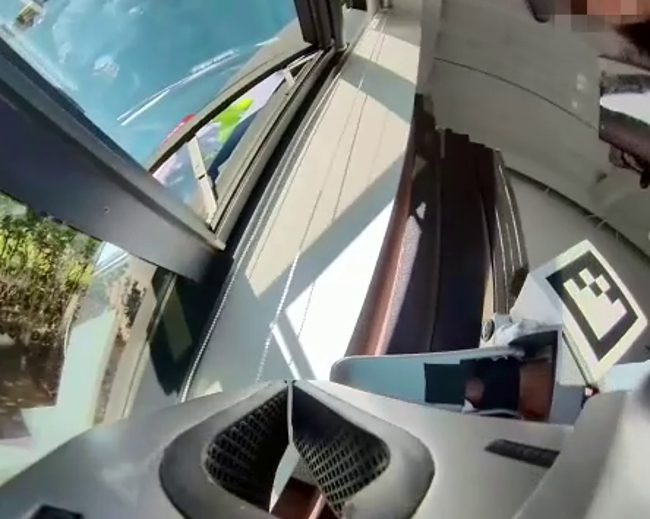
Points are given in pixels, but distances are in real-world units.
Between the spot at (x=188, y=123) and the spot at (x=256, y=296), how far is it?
roughly 52.9 cm
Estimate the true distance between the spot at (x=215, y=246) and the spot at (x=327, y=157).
roughly 32.1 cm
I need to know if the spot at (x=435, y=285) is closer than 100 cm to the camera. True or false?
true
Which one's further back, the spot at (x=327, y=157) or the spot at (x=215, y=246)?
the spot at (x=327, y=157)
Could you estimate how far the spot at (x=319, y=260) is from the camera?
roughly 41.1 cm
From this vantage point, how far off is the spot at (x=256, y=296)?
roughly 39.7 cm
